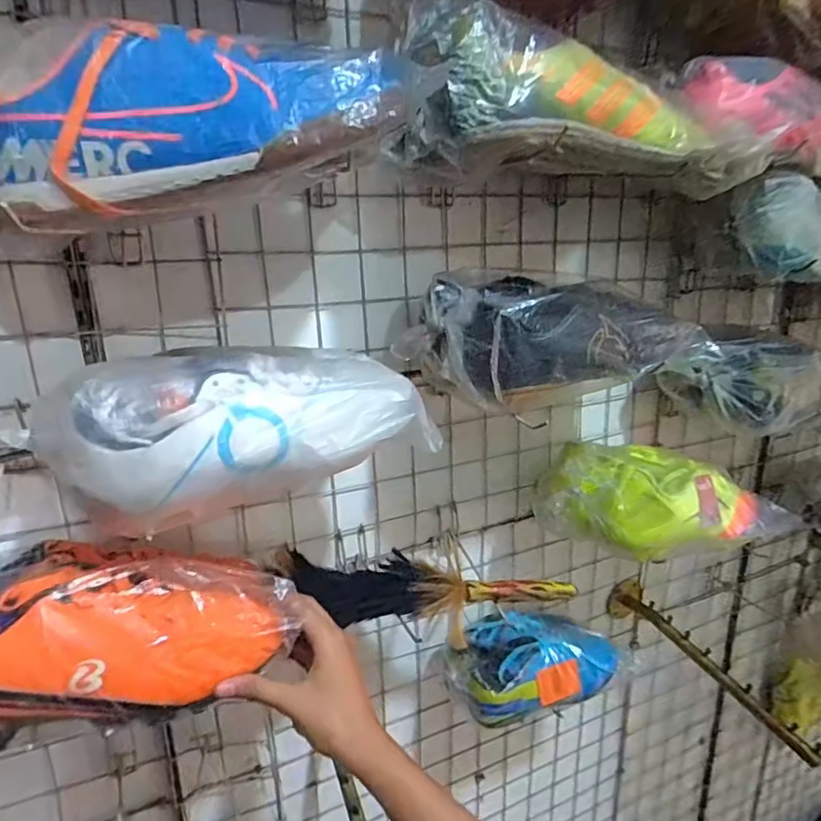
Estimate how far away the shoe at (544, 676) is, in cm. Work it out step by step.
Opposite edges: (455, 686), (607, 638)
Actual size parallel to the image plane ≈ 19.9 cm
Apparent size = √((607 − 455)² + (686 − 638)²) = 159 px
Focal length ≈ 550 px
Distance = focal length × actual size ÷ apparent size = 550 × 19.9 ÷ 159 = 68.8 cm
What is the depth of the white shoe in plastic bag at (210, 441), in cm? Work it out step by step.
Opposite edges: (47, 467), (399, 373)
Actual size parallel to the image plane ≈ 26.1 cm
Apparent size = √((399 − 47)² + (467 − 373)²) = 364 px
Distance = focal length × actual size ÷ apparent size = 550 × 26.1 ÷ 364 = 39.4 cm
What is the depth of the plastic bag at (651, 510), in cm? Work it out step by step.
Opposite edges: (556, 456), (791, 534)
Actual size parallel to the image plane ≈ 28.7 cm
Apparent size = √((791 − 556)² + (534 − 456)²) = 248 px
Distance = focal length × actual size ÷ apparent size = 550 × 28.7 ÷ 248 = 63.6 cm
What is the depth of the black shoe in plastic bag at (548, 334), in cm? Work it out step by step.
Opposite edges: (411, 327), (704, 342)
Actual size parallel to the image plane ≈ 28.5 cm
Apparent size = √((704 − 411)² + (342 − 327)²) = 293 px
Distance = focal length × actual size ÷ apparent size = 550 × 28.5 ÷ 293 = 53.5 cm
